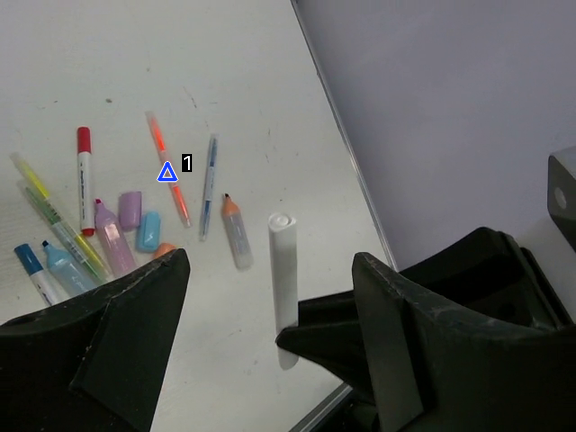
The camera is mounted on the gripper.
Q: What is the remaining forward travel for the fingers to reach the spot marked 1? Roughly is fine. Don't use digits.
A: twenty-five centimetres
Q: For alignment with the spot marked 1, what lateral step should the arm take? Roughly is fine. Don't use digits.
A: fourteen centimetres to the left
